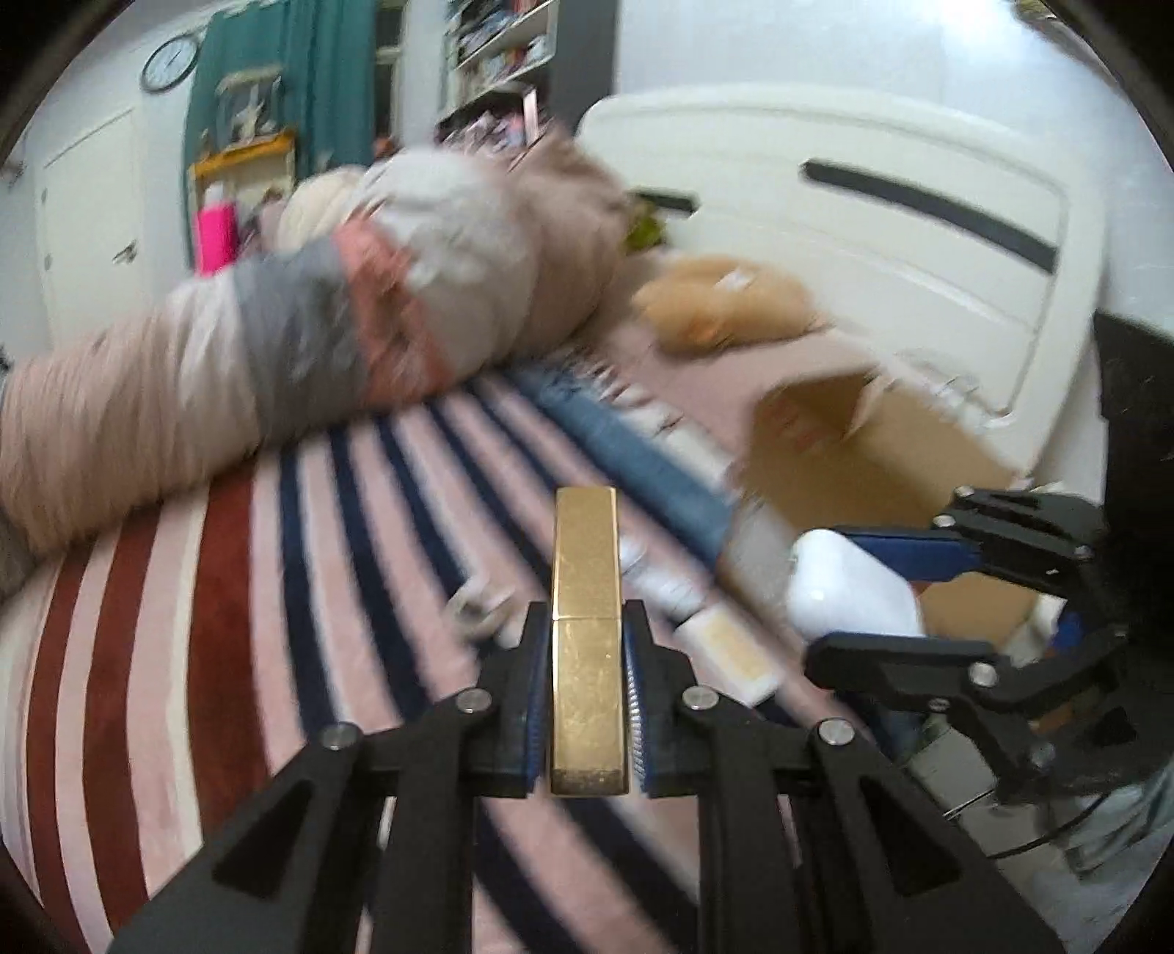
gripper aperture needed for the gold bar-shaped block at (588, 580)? Roughly 1.8 centimeters.
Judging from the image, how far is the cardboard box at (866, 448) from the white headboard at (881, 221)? Roughly 57.5 centimeters.
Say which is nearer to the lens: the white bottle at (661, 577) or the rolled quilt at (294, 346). The white bottle.
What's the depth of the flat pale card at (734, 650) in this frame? Roughly 31.0 centimeters.
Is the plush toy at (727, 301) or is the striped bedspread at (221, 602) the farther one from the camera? The plush toy.
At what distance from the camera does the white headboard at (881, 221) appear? Roughly 55.9 centimeters.
